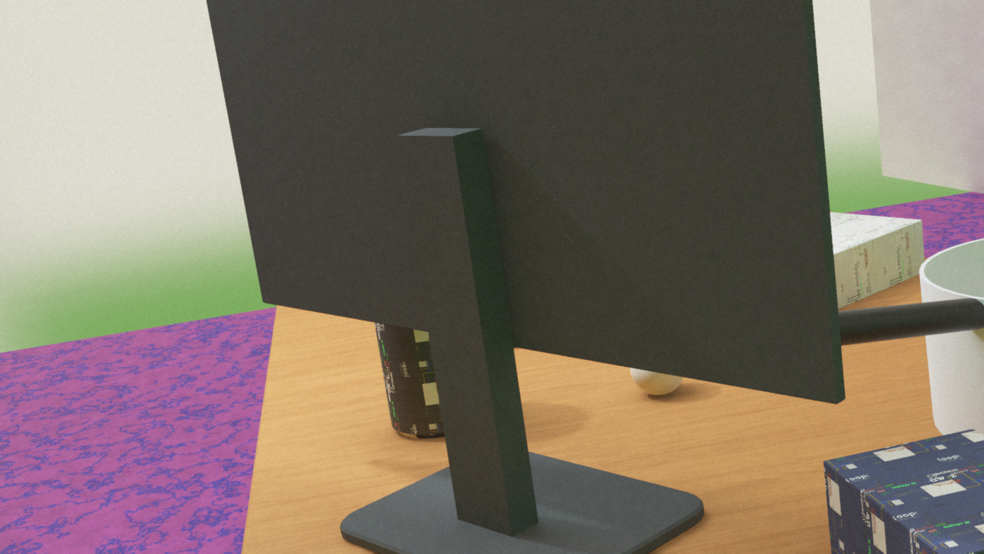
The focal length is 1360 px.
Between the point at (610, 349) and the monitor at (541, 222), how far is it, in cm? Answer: about 8.9 cm
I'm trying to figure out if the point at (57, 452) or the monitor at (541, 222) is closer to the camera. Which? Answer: the monitor at (541, 222)
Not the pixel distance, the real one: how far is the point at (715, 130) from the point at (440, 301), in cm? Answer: about 24.7 cm
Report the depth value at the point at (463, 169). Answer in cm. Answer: about 84.9 cm
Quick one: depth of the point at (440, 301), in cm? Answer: about 89.4 cm
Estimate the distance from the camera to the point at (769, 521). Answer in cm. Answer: about 89.6 cm
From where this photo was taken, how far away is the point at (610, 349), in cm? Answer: about 82.7 cm
